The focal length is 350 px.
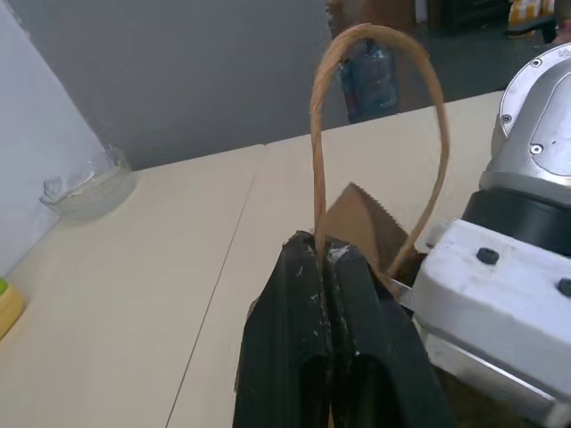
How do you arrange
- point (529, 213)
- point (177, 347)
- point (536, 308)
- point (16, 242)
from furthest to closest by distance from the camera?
point (16, 242)
point (177, 347)
point (529, 213)
point (536, 308)

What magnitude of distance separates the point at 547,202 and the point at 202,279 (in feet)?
1.116

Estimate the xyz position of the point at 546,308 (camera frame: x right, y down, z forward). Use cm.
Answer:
(6.6, 2.3, 8.7)

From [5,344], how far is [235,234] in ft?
1.008

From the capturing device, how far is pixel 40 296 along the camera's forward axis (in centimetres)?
47.9

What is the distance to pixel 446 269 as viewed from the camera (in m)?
0.101

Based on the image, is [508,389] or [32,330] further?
[32,330]

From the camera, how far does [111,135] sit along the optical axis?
761 mm

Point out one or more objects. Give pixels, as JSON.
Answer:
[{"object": "cord handle", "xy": [442, 127]}]

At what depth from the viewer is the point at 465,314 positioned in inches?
3.74

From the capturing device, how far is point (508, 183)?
14.3 centimetres

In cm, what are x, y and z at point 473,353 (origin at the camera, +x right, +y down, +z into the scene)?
(5.3, 3.9, 9.7)

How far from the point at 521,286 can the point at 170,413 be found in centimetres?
28.8

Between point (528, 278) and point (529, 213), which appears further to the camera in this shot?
point (529, 213)

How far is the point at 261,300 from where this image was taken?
0.069 meters

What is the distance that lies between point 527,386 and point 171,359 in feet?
0.998

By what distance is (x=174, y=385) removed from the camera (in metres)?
0.306

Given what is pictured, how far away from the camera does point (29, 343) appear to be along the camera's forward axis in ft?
1.346
